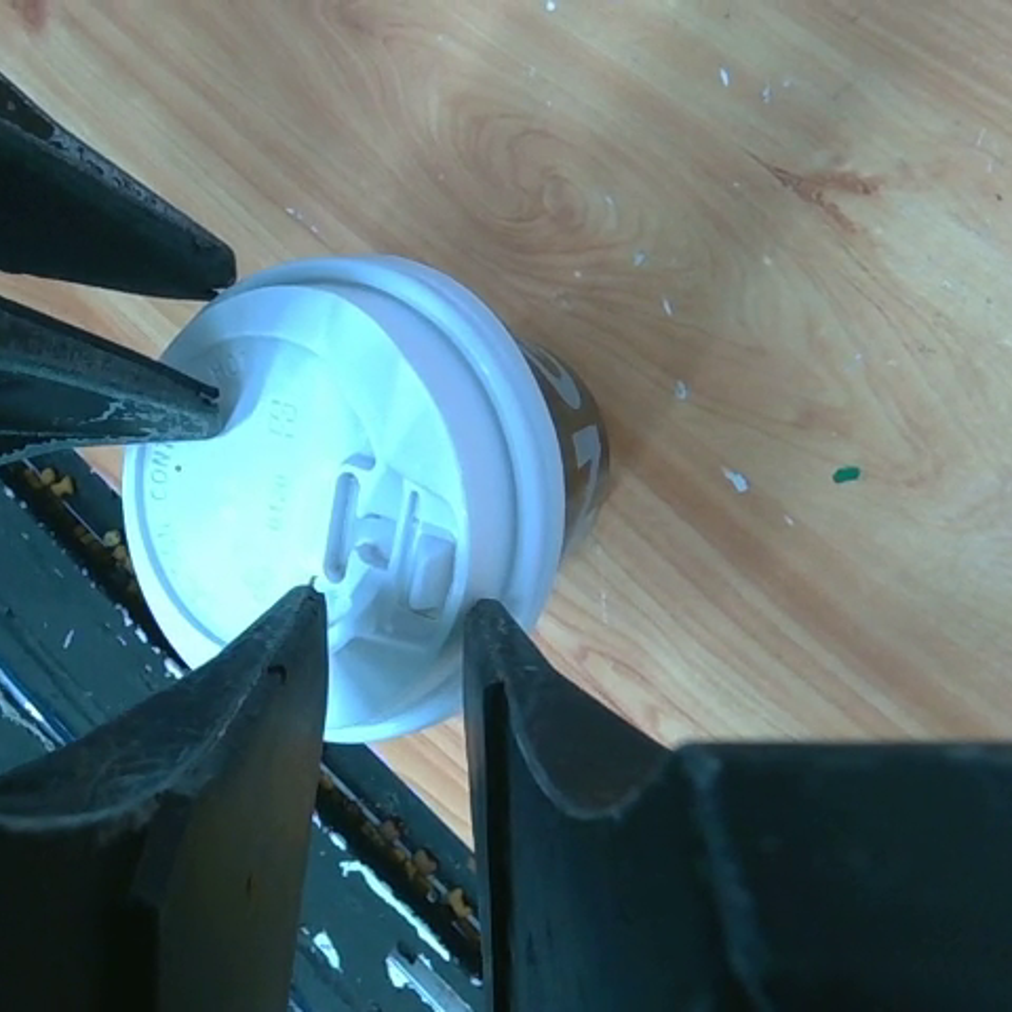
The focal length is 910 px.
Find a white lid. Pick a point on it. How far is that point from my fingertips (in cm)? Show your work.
Where the fingertips would meet: at (393, 610), depth ≈ 14.9 cm
White lid: at (374, 490), depth ≈ 14.9 cm
Forward = object depth − fingertip depth = 14.9 − 14.9 = 0.0 cm
Right of the fingertips ≈ -0.3 cm
Down from the fingertips ≈ -2.0 cm
Distance = √(forward² + right² + down²) = √(0.0² + (-0.3)² + (-2.0)²) = 2.0 cm
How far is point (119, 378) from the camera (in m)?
0.14
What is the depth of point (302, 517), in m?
0.16
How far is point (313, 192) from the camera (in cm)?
26.6
